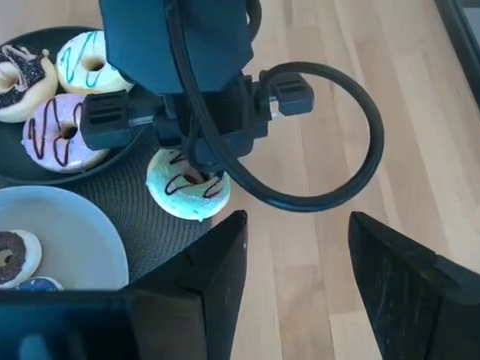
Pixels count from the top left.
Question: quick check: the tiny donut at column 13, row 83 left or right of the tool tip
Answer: Easy: left.

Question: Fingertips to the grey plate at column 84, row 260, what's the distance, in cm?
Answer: Distance is 26.8cm.

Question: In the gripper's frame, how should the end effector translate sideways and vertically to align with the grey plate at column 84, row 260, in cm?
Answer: Go 18.2cm left and 12.0cm down.

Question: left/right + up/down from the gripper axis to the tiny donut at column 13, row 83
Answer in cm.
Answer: The gripper should go 27.1cm left and 3.2cm up.

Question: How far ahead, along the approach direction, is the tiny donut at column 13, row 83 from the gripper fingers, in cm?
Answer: 24.2cm in the pointing direction.

